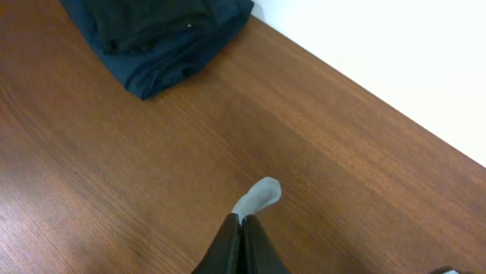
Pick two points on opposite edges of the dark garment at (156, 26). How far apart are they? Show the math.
Physical size ≈ 17.3 cm
Edge pixels: (97, 26), (208, 26)
Apparent size = 208 − 97 = 111 px
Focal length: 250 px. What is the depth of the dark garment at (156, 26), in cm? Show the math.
Distance from the camera = focal length × physical size ÷ apparent size = 250 × 17.3 ÷ 111 = 39.0 cm
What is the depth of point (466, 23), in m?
0.274
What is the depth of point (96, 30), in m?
0.399
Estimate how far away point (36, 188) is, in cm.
33.8
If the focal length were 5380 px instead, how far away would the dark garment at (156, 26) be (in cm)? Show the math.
Distance from the camera = focal length × physical size ÷ apparent size = 5380 × 17.3 ÷ 111 = 838.5 cm
